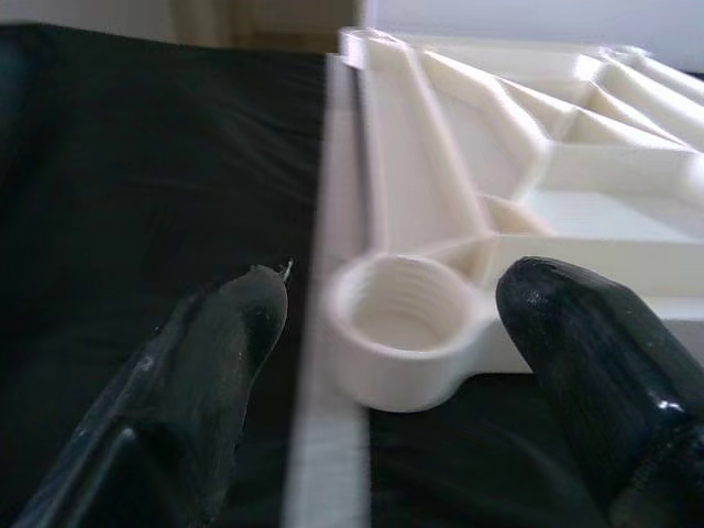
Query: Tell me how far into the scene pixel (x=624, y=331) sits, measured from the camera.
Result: 65 millimetres
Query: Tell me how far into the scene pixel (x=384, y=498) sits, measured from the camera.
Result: 127 millimetres
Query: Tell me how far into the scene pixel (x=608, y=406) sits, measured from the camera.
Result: 65 millimetres
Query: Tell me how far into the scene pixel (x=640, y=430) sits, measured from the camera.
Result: 61 millimetres
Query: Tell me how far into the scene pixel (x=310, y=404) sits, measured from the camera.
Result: 146 millimetres
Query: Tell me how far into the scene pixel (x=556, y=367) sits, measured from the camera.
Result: 78 millimetres
